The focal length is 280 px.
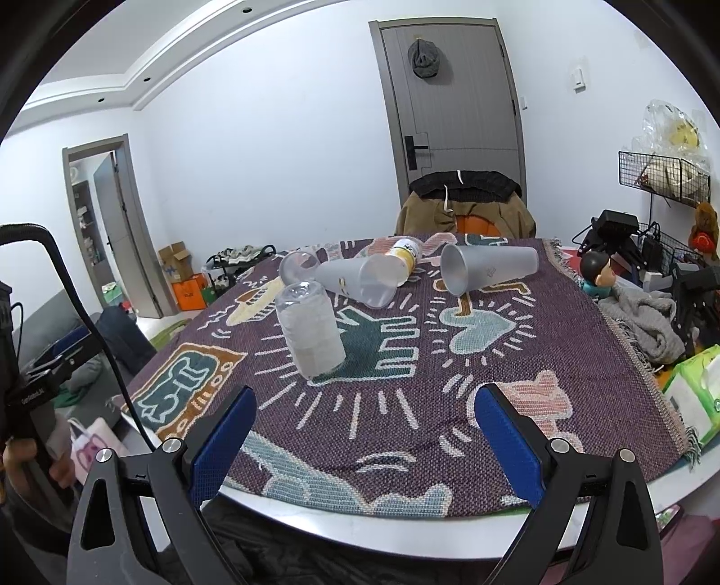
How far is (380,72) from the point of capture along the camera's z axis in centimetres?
131.4

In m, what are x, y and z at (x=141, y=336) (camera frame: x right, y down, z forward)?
(-1.309, 0.161, 1.232)

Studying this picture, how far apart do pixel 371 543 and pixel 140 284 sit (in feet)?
11.07

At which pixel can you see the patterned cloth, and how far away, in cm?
[473, 360], 30.5 cm

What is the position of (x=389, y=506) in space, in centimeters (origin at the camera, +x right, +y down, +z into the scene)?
(2.0, 15.1, 17.3)

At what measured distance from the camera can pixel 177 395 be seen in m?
0.32

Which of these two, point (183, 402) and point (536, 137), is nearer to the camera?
point (183, 402)

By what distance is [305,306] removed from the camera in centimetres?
28.8

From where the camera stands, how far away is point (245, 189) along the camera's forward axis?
74.85 inches

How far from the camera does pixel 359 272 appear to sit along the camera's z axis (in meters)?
0.41

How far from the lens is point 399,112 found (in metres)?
1.45

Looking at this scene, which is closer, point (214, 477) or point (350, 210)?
point (214, 477)

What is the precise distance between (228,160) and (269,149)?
15.62 inches

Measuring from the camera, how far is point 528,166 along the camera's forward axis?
1.38m

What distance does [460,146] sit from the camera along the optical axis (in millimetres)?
1501

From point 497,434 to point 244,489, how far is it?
228mm

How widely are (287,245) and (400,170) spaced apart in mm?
1037

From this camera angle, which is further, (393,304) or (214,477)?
(393,304)
